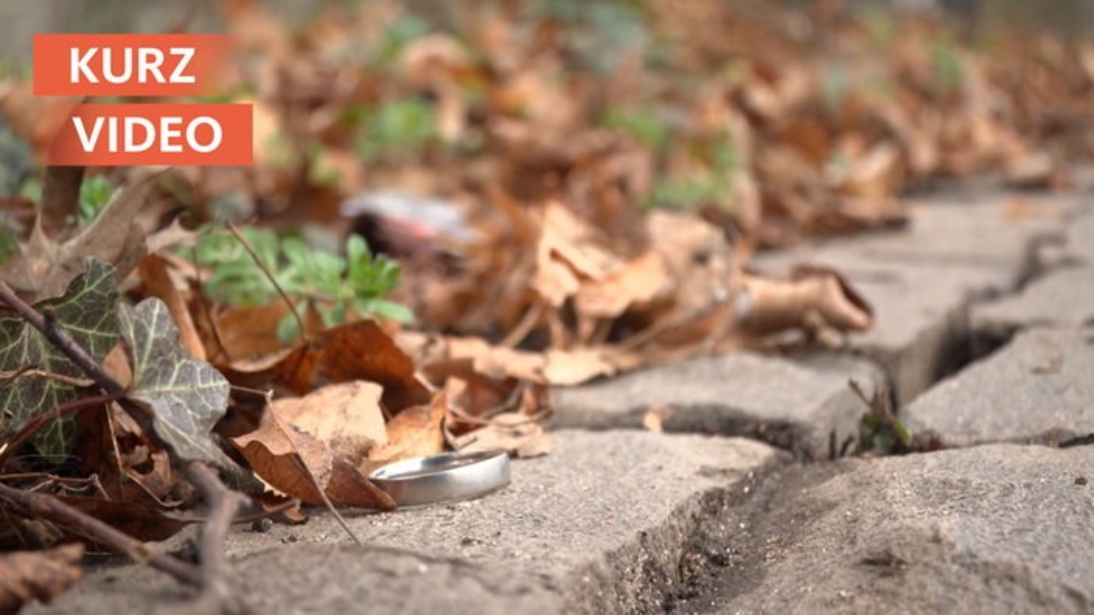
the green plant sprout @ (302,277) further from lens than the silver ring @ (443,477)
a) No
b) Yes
b

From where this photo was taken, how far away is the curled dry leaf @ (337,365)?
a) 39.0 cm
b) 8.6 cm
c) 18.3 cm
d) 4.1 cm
a

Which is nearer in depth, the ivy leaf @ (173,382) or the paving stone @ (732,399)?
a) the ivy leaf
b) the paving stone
a

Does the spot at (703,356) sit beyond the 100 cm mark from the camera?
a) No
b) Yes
a

